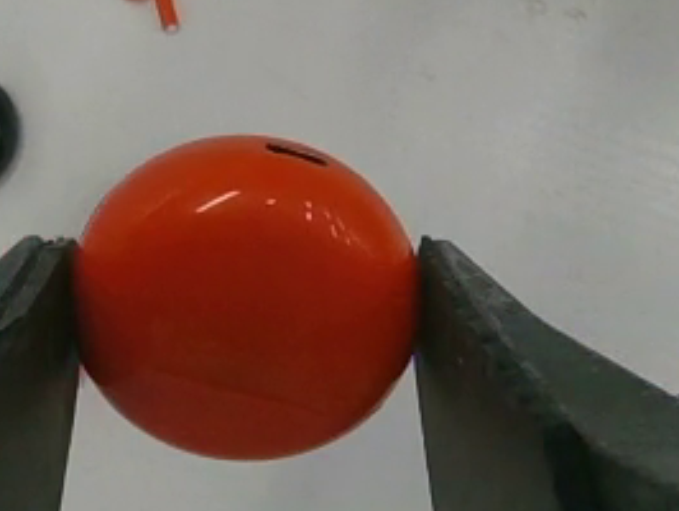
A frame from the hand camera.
Q1. What's the z-distance of pixel <662, 440> from the camera? Answer in a sentence.
A1. It's roughly 82 millimeters from the lens.

Q2. What's the z-distance of pixel <537, 108> from the camera? Answer in a sentence.
A2. It's roughly 332 millimeters from the lens.

Q3. What's the z-distance of pixel <539, 31> from the camera? Answer in a sentence.
A3. It's roughly 331 millimeters from the lens.

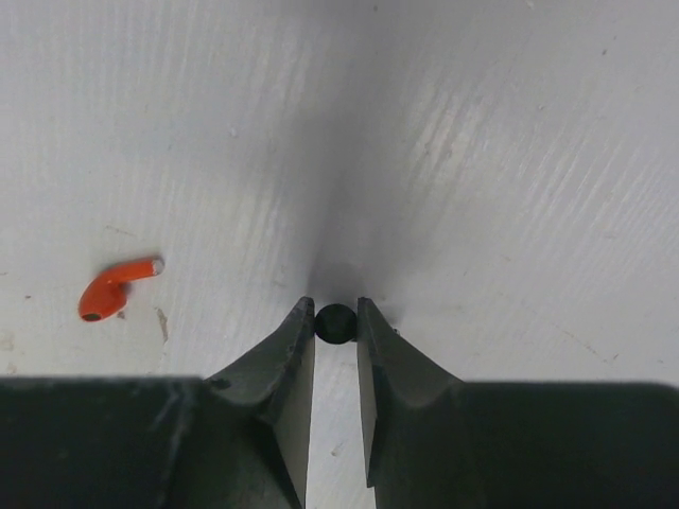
Q4. What's the z-distance of pixel <511, 341> from the camera? Answer in a sentence.
A4. It's roughly 162 millimeters from the lens.

Q5. What's the z-distance of pixel <305, 55> from the camera? Answer in a sentence.
A5. It's roughly 117 millimeters from the lens.

Q6. What's the z-distance of pixel <585, 168> from the camera? Answer in a sentence.
A6. It's roughly 130 millimeters from the lens.

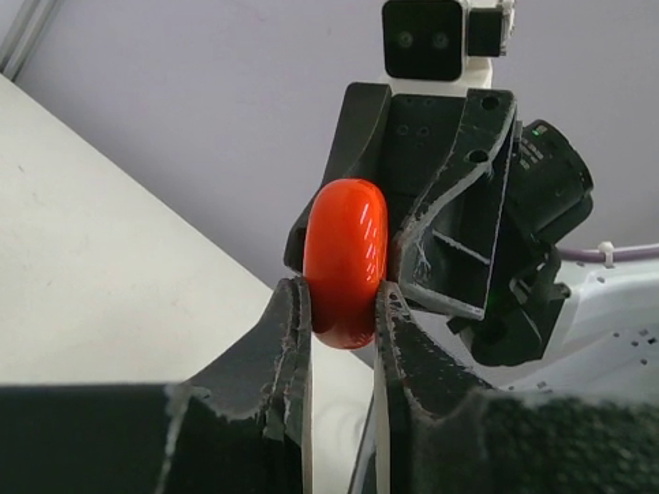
Q7. What's the z-distance of pixel <415, 235> from the camera? Answer in a sentence.
A7. It's roughly 169 millimeters from the lens.

Q8. What's the z-distance of pixel <152, 11> from the camera? Answer in a sentence.
A8. It's roughly 752 millimeters from the lens.

Q9. What's the z-distance of pixel <468, 143> from the camera? Answer in a sentence.
A9. It's roughly 216 millimeters from the lens.

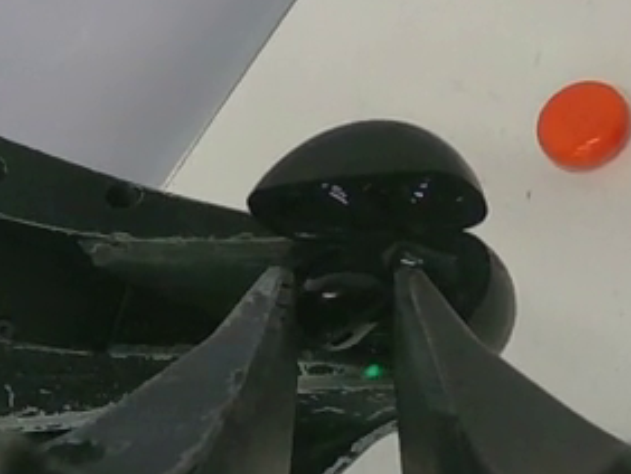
Q10. What's the z-distance of pixel <222, 182> from the camera? Answer in a sentence.
A10. It's roughly 635 millimeters from the lens.

Q11. What's the z-distance of pixel <283, 137> from the camera? Answer in a sentence.
A11. It's roughly 616 millimeters from the lens.

Q12. What's the z-distance of pixel <558, 381> from the camera? Answer in a sentence.
A12. It's roughly 412 millimeters from the lens.

